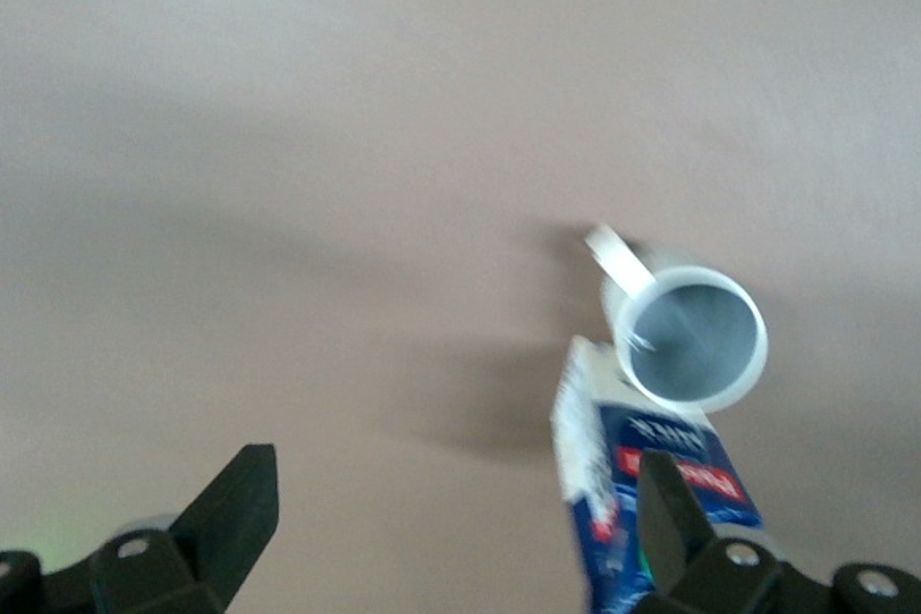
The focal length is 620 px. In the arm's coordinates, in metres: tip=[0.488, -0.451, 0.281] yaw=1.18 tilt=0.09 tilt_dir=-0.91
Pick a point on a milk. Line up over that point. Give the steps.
Milk: pixel (621, 497)
Where the gripper would land: (501, 271)
Error right in the image ~ 0.061 m
Error up in the image ~ -0.071 m
Image right, in the arm's axes = (cos(yaw), sin(yaw)) = (cos(1.18), sin(1.18)) = (0.381, 0.925)
Image up, in the arm's axes = (-sin(yaw), cos(yaw)) = (-0.925, 0.381)
Move = error right * image right + error up * image up = 0.061 * (0.381, 0.925) + (-0.071) * (-0.925, 0.381) = (0.089, 0.029) m
Target = tip + move = (0.488, -0.451) + (0.089, 0.029) = (0.577, -0.422) m
Distance to move = sqrt(0.089**2 + 0.029**2) = 0.094 m
Lined up to begin with (within 0.02 m)? 0.094 >= 0.02, so no
